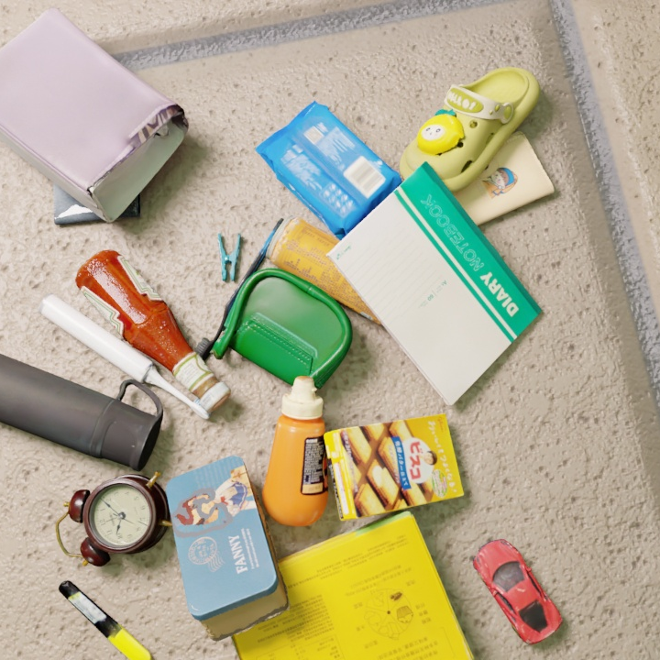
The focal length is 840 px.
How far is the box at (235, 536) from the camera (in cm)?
80.3
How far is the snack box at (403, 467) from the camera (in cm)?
84.1
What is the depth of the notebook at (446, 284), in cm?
86.9
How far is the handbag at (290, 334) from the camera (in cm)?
88.1
